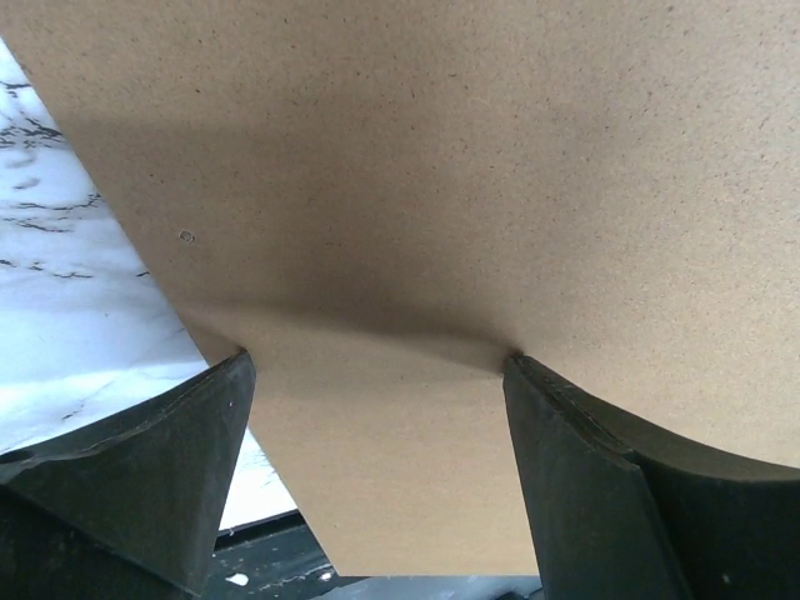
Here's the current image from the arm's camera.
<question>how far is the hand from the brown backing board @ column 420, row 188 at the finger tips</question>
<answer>around 0.06m</answer>
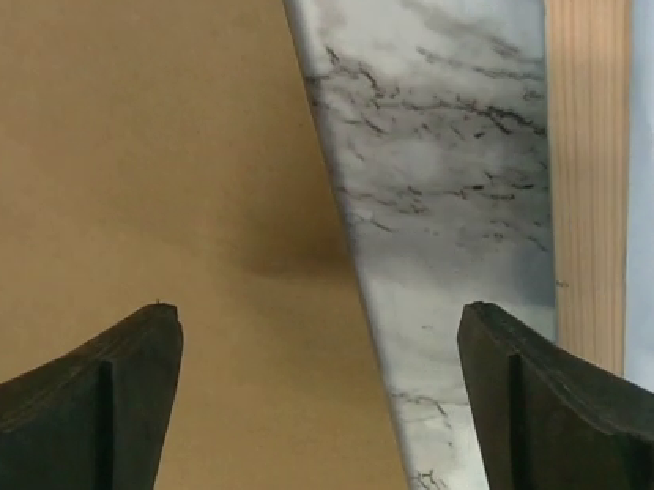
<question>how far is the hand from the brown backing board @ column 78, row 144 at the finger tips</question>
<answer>around 0.08m</answer>
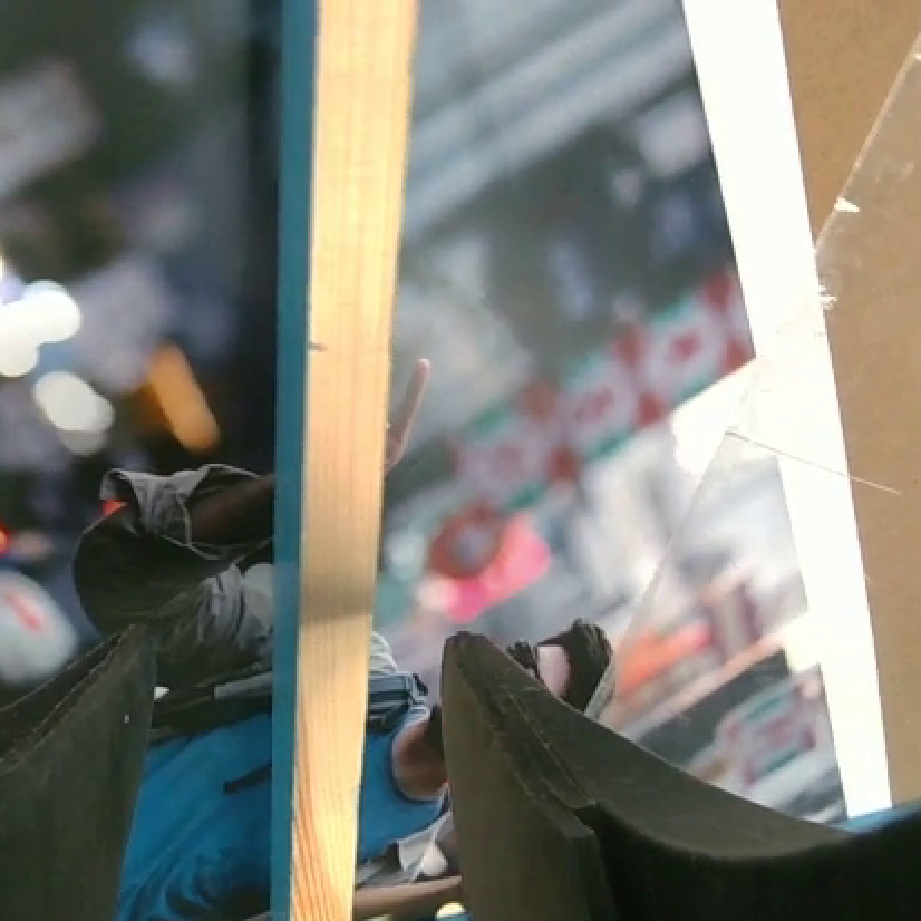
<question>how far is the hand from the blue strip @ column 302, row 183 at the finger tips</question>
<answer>around 0.08m</answer>
